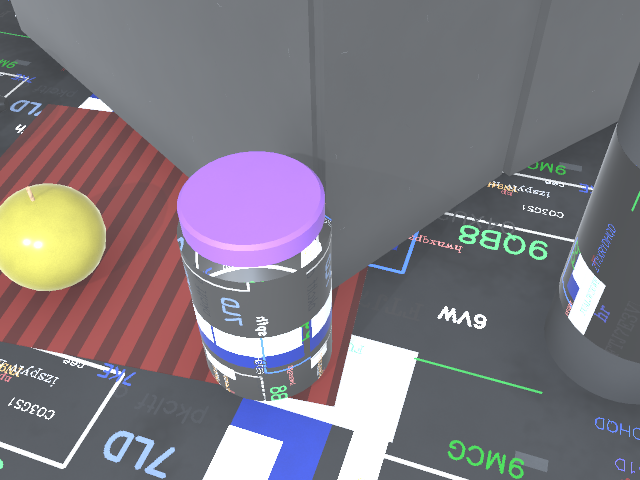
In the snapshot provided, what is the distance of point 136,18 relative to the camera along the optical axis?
46.5cm

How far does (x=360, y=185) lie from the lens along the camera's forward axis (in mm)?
406

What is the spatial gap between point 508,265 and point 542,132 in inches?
4.72

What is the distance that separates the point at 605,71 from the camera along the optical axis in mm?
514

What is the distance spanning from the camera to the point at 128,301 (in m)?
0.449

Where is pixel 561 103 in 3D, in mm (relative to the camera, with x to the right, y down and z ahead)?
(184, -104, 506)

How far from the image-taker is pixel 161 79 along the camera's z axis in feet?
1.585

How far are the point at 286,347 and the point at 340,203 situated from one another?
0.320ft

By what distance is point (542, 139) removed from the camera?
52.2 cm

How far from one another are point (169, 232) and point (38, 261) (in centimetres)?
10.4

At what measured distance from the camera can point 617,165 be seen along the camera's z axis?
31.3 centimetres

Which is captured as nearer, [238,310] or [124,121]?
[238,310]

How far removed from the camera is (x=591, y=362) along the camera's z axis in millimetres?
380

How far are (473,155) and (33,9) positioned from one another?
451 mm

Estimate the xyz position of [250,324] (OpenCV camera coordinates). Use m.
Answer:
(-0.035, 0.043, 0.335)

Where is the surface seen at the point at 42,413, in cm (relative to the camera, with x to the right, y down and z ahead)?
(-16.3, 10.2, 39.1)

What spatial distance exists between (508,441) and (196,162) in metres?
0.297

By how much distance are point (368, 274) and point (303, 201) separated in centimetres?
15.4

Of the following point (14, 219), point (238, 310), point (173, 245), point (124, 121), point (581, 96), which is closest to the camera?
point (238, 310)

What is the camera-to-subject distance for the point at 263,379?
1.215 ft

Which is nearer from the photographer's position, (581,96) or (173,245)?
(173,245)

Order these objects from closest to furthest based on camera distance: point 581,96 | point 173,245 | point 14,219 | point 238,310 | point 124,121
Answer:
point 238,310 → point 14,219 → point 173,245 → point 581,96 → point 124,121
